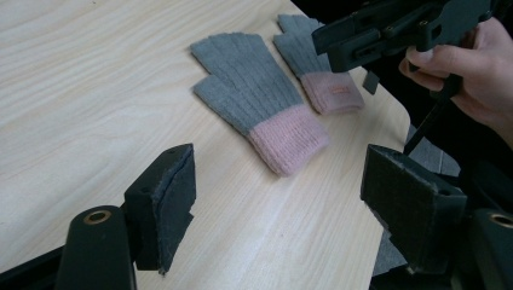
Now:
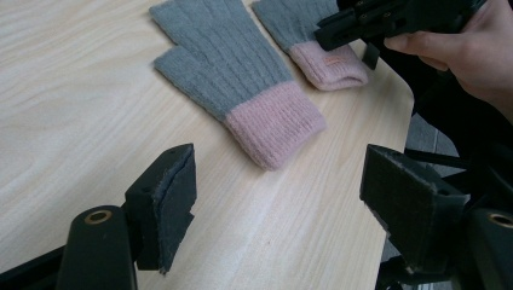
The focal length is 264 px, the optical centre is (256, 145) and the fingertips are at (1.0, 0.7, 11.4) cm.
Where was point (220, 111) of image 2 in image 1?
[245, 128]
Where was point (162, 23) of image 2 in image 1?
[199, 56]
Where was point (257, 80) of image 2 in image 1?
[274, 103]
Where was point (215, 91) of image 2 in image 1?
[241, 111]
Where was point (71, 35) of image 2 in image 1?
[133, 66]
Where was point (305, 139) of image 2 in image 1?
[313, 152]
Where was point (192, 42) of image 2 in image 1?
[223, 72]
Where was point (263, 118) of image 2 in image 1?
[279, 134]
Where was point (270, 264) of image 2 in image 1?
[283, 252]
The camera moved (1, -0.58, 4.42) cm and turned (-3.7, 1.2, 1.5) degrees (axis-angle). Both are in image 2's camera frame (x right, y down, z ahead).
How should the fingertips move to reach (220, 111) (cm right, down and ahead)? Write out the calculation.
Match in image 1: (245, 128)
Lens distortion: small
Corrected for the turn = (245, 128) rotated by (3.7, -1.2, -1.5) degrees = (239, 111)
Disparity in x = 239 - 220 = 19 px
Pixels from centre = 239 - 256 = -17 px
Depth = (focal length × move right - pixels from centre × move ahead) / disparity = (264 × 1 - (-17) × 4.42) / 19 = (264 - (-75.14)) / 19 = 339.14 / 19 = 17.8 cm
Right of the camera = (x - centre x) × depth / focal length = (220 - 256) × 17.8 / 264 = -2.4 cm
Down from the camera = (y - centre y) × depth / focal length = (111 - 145) × 17.8 / 264 = -2.3 cm
Offset = (right, down, depth) - fingertips = (-2.4, -2.3, 17.8) - (1.0, 0.7, 11.4) = (-3.4, -3.0, 6.4) cm
Between the fingers? no
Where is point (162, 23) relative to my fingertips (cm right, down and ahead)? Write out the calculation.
Match in image 1: (199, 56)
Lens distortion: small
Corrected for the turn = (199, 56) rotated by (3.7, -1.2, -1.5) degrees = (189, 38)
Disparity in x = 189 - 162 = 27 px
Pixels from centre = 189 - 256 = -67 px
Depth = (focal length × move right - pixels from centre × move ahead) / disparity = (264 × 1 - (-67) × 4.42) / 27 = (264 - (-296.14)) / 27 = 560.14 / 27 = 20.7 cm
Right of the camera = (x - centre x) × depth / focal length = (162 - 256) × 20.7 / 264 = -7.4 cm
Down from the camera = (y - centre y) × depth / focal length = (23 - 145) × 20.7 / 264 = -9.6 cm
Offset = (right, down, depth) - fingertips = (-7.4, -9.6, 20.7) - (1.0, 0.7, 11.4) = (-8.4, -10.3, 9.3) cm
Between the fingers? no
